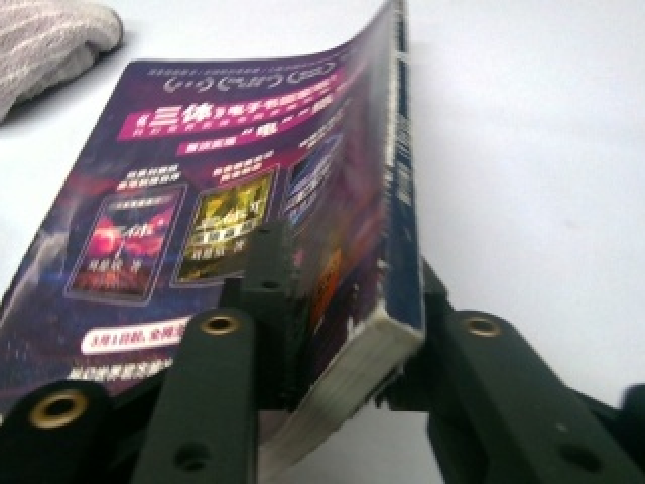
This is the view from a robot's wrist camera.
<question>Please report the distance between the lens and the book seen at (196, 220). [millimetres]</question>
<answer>about 189 millimetres</answer>
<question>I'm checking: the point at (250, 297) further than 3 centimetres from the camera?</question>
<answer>yes</answer>
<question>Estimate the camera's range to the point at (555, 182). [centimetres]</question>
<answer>about 20 centimetres</answer>
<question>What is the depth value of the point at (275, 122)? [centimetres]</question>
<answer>about 23 centimetres</answer>
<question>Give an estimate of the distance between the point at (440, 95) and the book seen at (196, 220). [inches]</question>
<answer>about 6 inches</answer>
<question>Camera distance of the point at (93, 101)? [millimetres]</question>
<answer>about 289 millimetres</answer>
